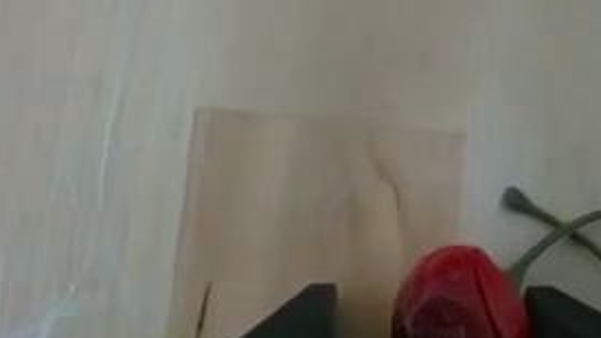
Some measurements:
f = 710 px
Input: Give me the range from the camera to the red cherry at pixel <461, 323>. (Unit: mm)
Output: The red cherry at pixel <461, 323> appears at a camera distance of 95 mm.
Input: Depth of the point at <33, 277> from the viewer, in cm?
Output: Seen from the camera, the point at <33, 277> lies at a depth of 11.3 cm.
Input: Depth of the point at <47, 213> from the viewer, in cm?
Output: The camera sees the point at <47, 213> at a depth of 11.5 cm.
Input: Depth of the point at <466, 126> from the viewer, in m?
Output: The point at <466, 126> is at a depth of 0.113 m.
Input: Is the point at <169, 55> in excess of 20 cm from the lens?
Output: Nope.
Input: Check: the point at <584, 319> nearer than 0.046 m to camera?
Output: Nope.
